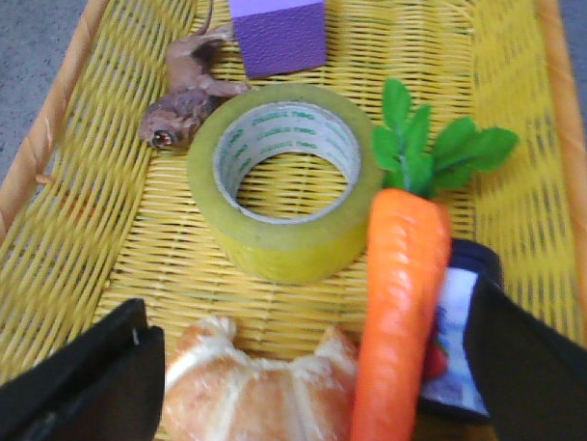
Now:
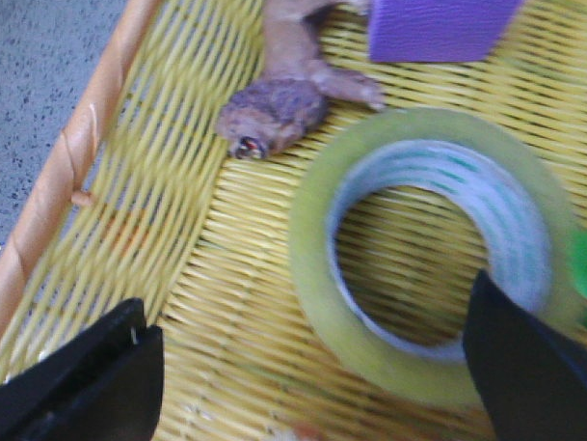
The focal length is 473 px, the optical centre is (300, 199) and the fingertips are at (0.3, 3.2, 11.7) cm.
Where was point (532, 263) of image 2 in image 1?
[355, 161]
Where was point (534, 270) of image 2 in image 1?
[356, 164]
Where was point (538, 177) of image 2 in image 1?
[348, 109]
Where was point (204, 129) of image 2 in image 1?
[132, 137]
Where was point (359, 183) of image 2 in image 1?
[237, 139]
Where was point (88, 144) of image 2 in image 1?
[45, 142]
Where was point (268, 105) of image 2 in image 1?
[172, 107]
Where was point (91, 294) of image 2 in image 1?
[55, 246]
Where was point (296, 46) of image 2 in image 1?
[187, 68]
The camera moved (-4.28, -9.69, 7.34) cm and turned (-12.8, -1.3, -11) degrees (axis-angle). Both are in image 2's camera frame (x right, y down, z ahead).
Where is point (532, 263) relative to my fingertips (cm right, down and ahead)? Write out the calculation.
Match in image 1: (355, 161)
Lens distortion: small
Corrected for the turn = (355, 161) rotated by (12.8, 1.3, 11) degrees = (385, 64)
Parallax in y = 64 - 263 = -199 px
Pixels from centre = 64 - 199 = -135 px
Depth = (focal length * move down - pixels from centre * move ahead) / parallax = (473 * (-9.69) - (-135) * 7.34) / (-199) = (-4583.37 - (-990.9)) / (-199) = -3592.47 / (-199) = 18.1 cm
Right of the camera = (x - centre x) * depth / focal length = (532 - 300) * 18.1 / 473 = 8.9 cm
Down from the camera = (y - centre y) * depth / focal length = (263 - 199) * 18.1 / 473 = 2.4 cm
From the fingertips = (right, down, depth) - fingertips = (8.9, 2.4, 18.1) - (0.3, 3.2, 11.7) = (8.6, -0.8, 6.4) cm
Between the fingers? no
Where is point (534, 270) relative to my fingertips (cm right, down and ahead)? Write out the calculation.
Match in image 1: (356, 164)
Lens distortion: small
Corrected for the turn = (356, 164) rotated by (12.8, 1.3, 11) degrees = (386, 68)
Parallax in y = 68 - 270 = -202 px
Pixels from centre = 68 - 199 = -131 px
Depth = (focal length * move down - pixels from centre * move ahead) / parallax = (473 * (-9.69) - (-131) * 7.34) / (-202) = (-4583.37 - (-961.54)) / (-202) = -3621.83 / (-202) = 17.9 cm
Right of the camera ~ 8.7 cm
Down from the camera ~ 2.7 cm
From the fingertips = (right, down, depth) - fingertips = (8.7, 2.7, 17.9) - (0.3, 3.2, 11.7) = (8.4, -0.5, 6.2) cm
Between the fingers? no
